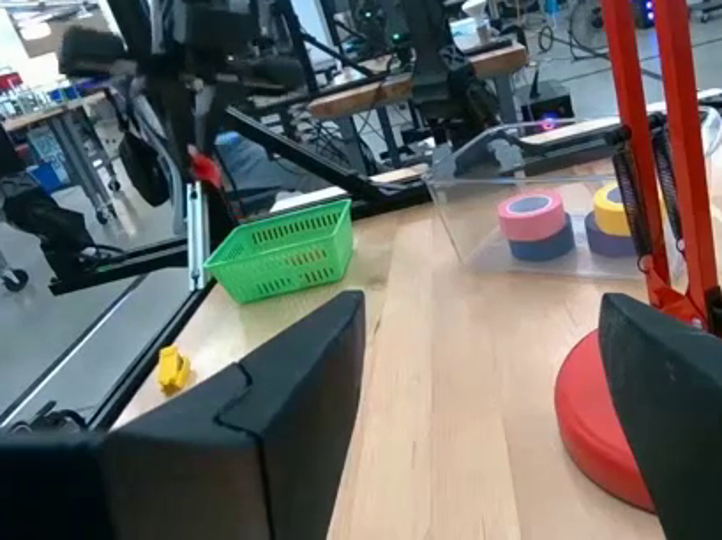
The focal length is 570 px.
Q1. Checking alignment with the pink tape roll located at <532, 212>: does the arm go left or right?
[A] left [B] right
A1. B

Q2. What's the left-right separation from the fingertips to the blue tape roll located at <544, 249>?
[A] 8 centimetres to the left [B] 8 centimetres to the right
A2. B

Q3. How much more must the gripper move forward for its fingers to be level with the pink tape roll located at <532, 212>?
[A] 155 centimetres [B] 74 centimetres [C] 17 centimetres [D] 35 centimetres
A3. D

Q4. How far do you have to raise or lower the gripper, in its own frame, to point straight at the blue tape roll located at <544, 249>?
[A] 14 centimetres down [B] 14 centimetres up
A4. A

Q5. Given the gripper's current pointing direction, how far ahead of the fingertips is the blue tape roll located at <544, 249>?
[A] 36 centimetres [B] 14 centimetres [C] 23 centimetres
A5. A

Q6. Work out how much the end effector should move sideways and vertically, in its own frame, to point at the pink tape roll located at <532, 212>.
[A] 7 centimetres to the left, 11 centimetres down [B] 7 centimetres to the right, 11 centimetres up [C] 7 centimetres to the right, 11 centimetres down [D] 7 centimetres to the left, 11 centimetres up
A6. C

